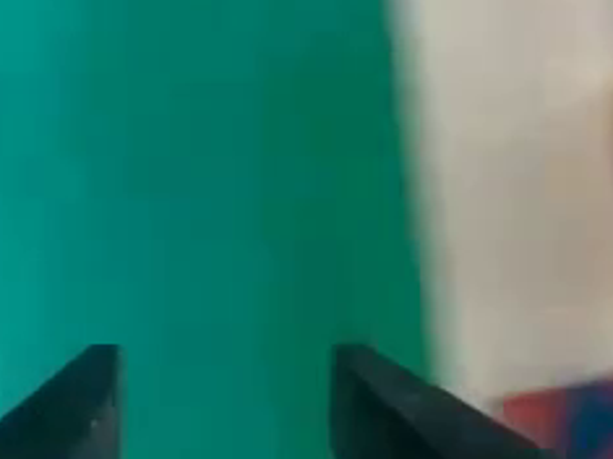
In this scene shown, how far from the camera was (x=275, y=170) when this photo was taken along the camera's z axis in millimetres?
422

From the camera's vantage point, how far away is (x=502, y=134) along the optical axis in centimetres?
28.8

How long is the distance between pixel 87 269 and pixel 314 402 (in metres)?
0.123

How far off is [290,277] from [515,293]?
0.501 ft

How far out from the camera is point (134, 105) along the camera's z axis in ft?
1.357

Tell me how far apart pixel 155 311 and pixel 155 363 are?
0.080ft

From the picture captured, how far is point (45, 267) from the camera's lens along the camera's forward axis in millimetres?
383

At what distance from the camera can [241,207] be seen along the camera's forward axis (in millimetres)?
413

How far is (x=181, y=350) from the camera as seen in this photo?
389 mm

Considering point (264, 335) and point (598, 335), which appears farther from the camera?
point (264, 335)

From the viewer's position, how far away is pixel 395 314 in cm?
41.7

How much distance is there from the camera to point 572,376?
272 mm

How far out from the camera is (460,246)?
0.275 m

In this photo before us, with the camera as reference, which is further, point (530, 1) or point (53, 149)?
point (53, 149)

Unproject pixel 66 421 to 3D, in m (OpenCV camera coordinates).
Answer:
(-0.023, 0.018, 0.078)

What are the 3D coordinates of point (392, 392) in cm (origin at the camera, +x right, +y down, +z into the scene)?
(0.9, 1.7, 9.2)

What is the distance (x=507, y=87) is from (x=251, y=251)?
0.158 metres

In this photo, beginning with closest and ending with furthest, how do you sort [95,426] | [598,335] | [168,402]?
[95,426], [598,335], [168,402]

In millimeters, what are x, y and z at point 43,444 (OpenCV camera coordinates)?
(-23, 19, 72)

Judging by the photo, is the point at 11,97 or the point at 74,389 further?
the point at 11,97

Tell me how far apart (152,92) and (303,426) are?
178mm

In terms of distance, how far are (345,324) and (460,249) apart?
14.4 centimetres

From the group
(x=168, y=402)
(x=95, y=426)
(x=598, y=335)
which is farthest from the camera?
(x=168, y=402)
